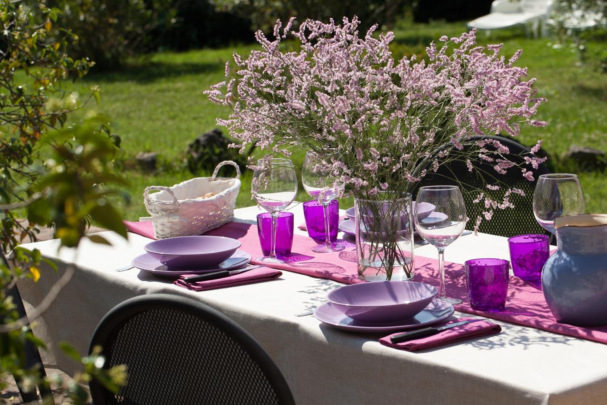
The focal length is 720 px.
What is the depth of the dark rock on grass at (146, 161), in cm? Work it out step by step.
Opposite edges: (135, 160), (157, 160)
True span ≈ 23.1 cm
Span in the image = 157 - 135 = 22 px
Distance from the camera = focal length × true span / span in the image = 720 × 23.1 / 22 = 756.0 cm
